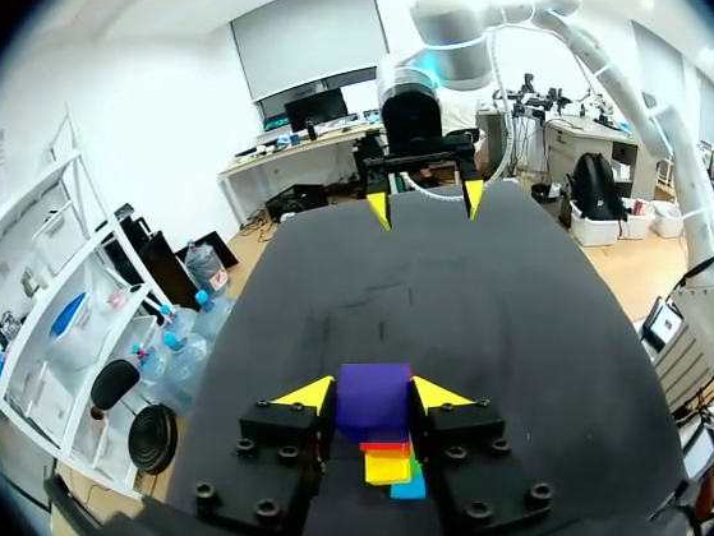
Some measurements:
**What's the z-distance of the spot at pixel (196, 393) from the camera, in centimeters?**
Approx. 34.7 centimeters.

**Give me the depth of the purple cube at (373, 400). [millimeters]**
Approx. 99 millimeters.

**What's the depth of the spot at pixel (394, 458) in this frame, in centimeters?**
Approx. 15.7 centimeters.

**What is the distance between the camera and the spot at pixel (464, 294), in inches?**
Approx. 15.1 inches.

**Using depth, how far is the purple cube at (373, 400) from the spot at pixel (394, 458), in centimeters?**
Approx. 10.4 centimeters.

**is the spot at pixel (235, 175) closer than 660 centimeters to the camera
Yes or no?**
Yes.

